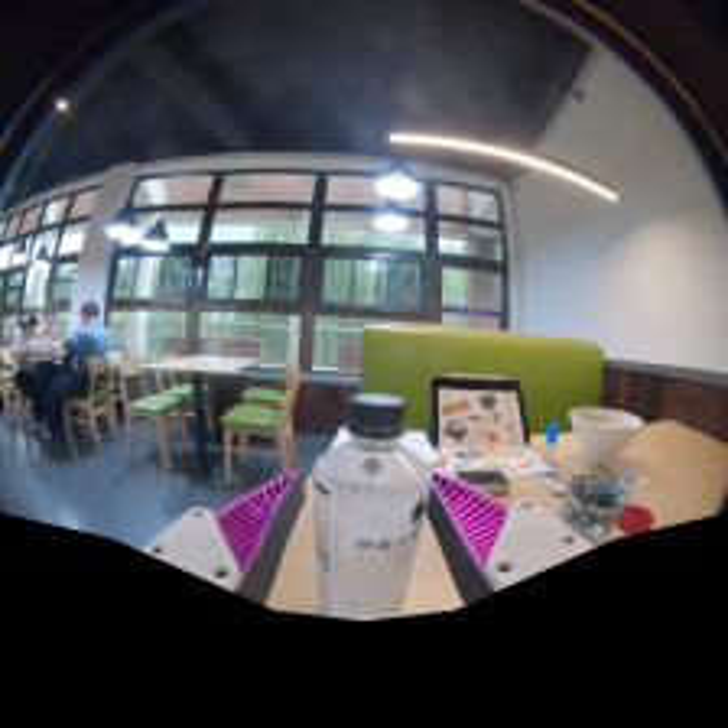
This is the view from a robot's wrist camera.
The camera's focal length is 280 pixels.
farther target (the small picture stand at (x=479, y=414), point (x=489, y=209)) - Point (x=489, y=209).
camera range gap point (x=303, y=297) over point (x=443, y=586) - 2.67 m.
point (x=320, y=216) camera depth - 2.83 m.
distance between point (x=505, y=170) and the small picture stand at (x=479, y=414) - 3.44 m.
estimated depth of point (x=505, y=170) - 2.54 m.
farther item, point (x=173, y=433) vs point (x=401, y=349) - Point (x=173, y=433).
